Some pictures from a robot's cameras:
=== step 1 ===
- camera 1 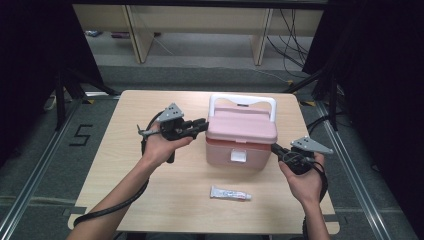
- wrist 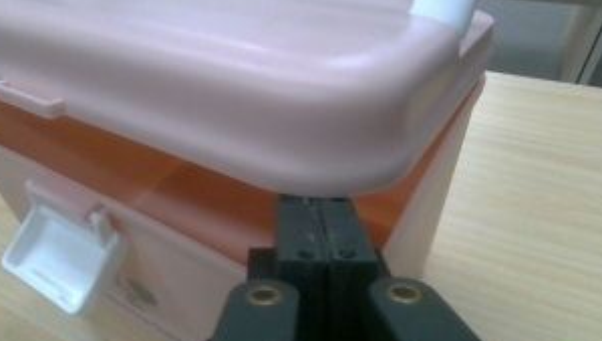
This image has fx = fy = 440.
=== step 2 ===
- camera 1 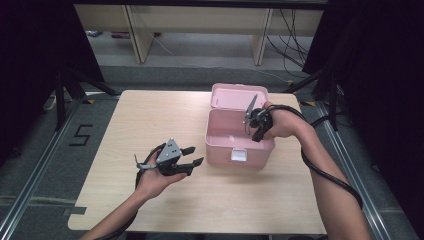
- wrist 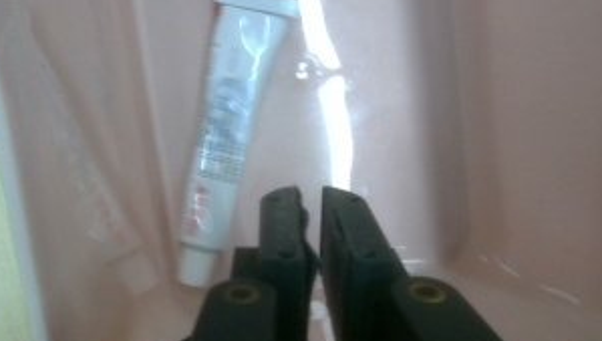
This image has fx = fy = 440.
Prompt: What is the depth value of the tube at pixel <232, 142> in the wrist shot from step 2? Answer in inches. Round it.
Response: 8 inches

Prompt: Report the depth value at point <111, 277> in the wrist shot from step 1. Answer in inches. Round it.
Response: 6 inches

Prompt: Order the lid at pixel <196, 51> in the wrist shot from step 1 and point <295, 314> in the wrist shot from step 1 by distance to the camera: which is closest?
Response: Point <295, 314> in the wrist shot from step 1

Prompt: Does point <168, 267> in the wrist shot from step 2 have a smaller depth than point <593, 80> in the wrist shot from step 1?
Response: Yes

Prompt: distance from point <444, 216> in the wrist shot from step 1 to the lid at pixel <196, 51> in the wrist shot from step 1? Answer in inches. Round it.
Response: 10 inches

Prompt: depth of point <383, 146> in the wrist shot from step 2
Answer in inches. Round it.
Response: 8 inches

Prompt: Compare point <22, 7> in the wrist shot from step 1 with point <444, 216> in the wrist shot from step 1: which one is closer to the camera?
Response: Point <22, 7> in the wrist shot from step 1

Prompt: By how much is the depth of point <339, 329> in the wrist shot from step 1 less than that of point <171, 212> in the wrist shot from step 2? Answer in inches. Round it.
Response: 5 inches

